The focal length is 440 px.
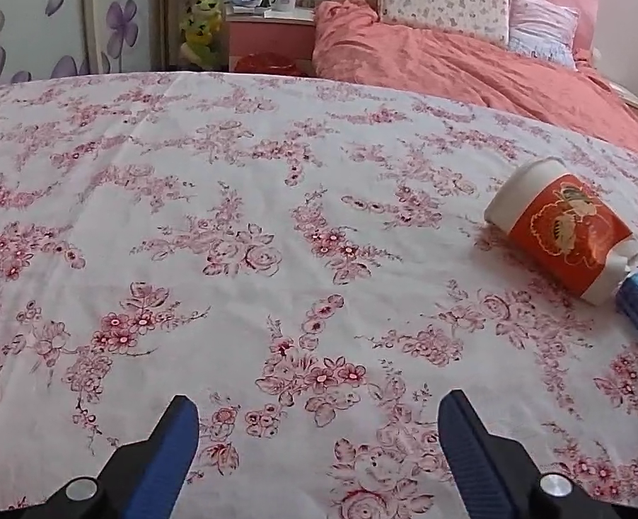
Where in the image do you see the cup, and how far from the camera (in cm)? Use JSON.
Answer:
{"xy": [564, 232], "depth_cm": 20.9}

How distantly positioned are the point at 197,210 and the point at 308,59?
1.910 metres

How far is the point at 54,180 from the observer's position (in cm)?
24.2

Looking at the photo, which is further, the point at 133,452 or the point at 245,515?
the point at 245,515

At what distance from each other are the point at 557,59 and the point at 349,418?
2.399 m

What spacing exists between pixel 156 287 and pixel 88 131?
184mm

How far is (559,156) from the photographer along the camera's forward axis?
363 millimetres

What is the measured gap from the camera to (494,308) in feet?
0.669

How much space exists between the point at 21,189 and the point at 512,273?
11.98 inches

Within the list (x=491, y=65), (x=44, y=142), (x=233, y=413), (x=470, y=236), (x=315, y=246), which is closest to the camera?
(x=233, y=413)

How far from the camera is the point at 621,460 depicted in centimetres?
14.4

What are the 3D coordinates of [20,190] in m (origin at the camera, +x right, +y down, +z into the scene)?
(-0.192, -0.048, 0.232)

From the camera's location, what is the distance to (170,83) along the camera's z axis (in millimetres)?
371

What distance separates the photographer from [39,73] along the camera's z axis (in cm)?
111.0

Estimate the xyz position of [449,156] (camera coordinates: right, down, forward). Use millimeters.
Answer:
(99, -80, 318)

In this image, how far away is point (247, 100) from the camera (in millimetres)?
350

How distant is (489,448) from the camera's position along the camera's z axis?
0.081m

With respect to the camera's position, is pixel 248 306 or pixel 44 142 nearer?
pixel 248 306
